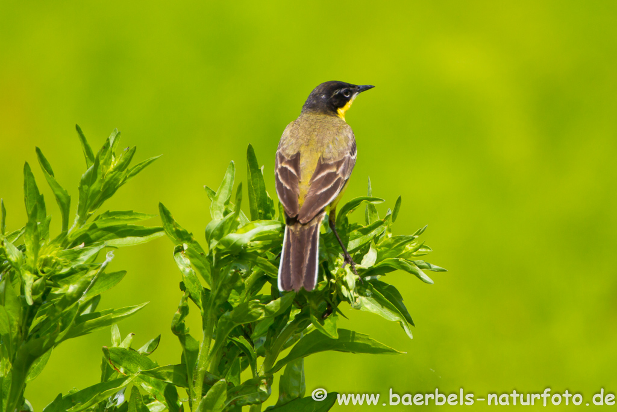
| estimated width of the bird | 5.5 centimeters |
